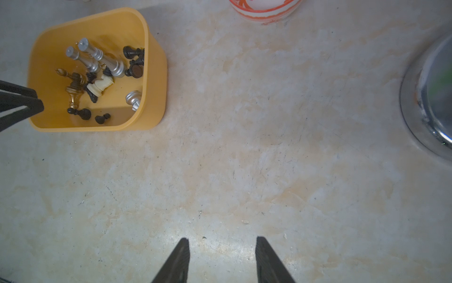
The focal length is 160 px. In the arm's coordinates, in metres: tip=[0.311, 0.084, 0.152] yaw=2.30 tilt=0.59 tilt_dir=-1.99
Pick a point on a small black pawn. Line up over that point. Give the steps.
Small black pawn: pixel (83, 113)
Where the gripper would land: (250, 192)
Offset right in the image ~ -0.315 m
Offset up in the image ~ 0.127 m
Image right, in the arm's axes = (cos(yaw), sin(yaw)) = (cos(2.30), sin(2.30)) = (-0.666, 0.746)
Image up, in the arm's axes = (-sin(yaw), cos(yaw)) = (-0.746, -0.666)
Move = offset right * image right + offset up * image up = -0.315 * (-0.666, 0.746) + 0.127 * (-0.746, -0.666) = (0.115, -0.320) m
Target = tip + move = (0.311, 0.084) + (0.115, -0.320) = (0.426, -0.236) m
Length of the move = sqrt(0.115**2 + (-0.320)**2) = 0.340 m
Lined up before moving (within 0.02 m)? 0.340 >= 0.02, so no
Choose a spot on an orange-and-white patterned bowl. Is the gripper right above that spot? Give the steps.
Orange-and-white patterned bowl: pixel (267, 16)
Where the gripper would land: (250, 192)
Offset right in the image ~ 0.027 m
Offset up in the image ~ 0.205 m
Image right, in the arm's axes = (cos(yaw), sin(yaw)) = (cos(2.30), sin(2.30)) = (-0.666, 0.746)
Image up, in the arm's axes = (-sin(yaw), cos(yaw)) = (-0.746, -0.666)
Move = offset right * image right + offset up * image up = 0.027 * (-0.666, 0.746) + 0.205 * (-0.746, -0.666) = (-0.171, -0.116) m
Target = tip + move = (0.311, 0.084) + (-0.171, -0.116) = (0.140, -0.032) m
Length of the move = sqrt((-0.171)**2 + (-0.116)**2) = 0.207 m
Lined up (within 0.02 m)? 0.207 >= 0.02, so no
